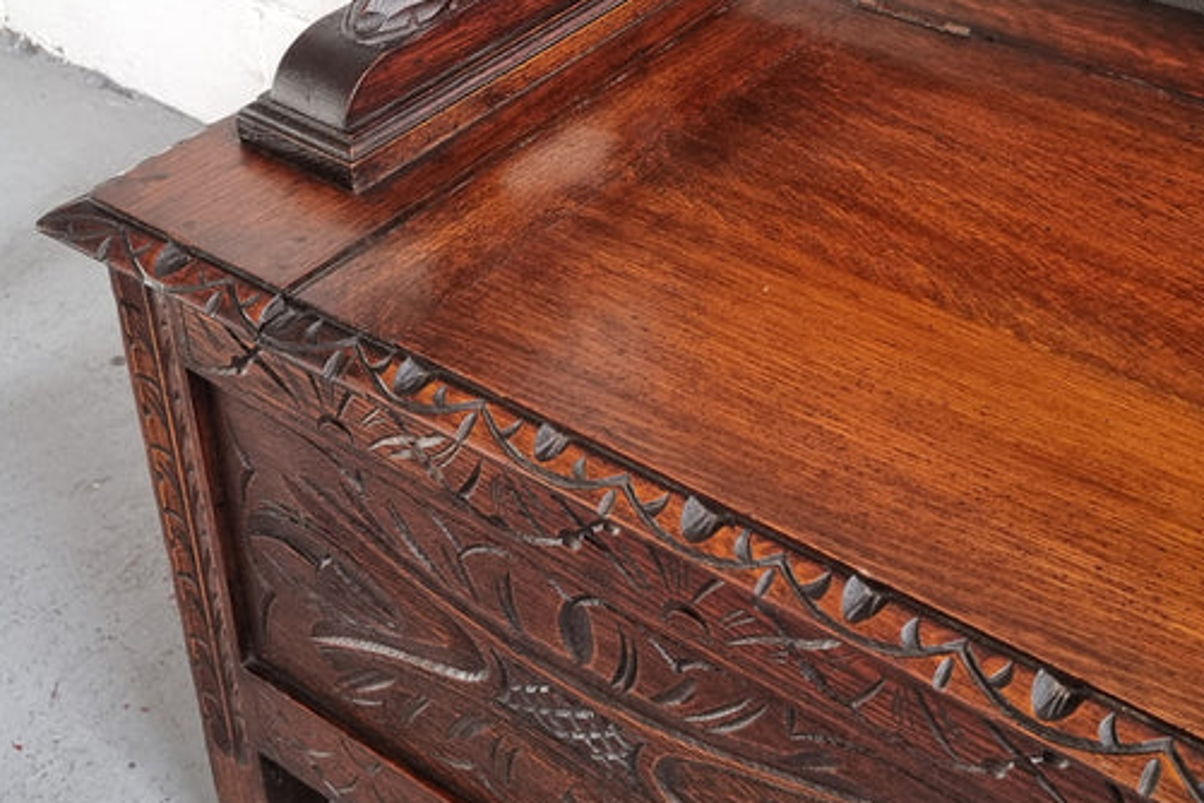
What's the distance to the carved molding strip @ (179, 520) from the camera position? 1.40 metres
From where this photo was taken, how far away is the point at (729, 789)? 1.21 metres
Compute the depth of the rectangular wooden panel @ (635, 756) in camera coordinates. 1.24 metres
If I'm looking through this camera, how far away is the carved wooden base block? 1.30 metres
What is the depth value of the wooden leg @ (207, 611)? 1.43 metres
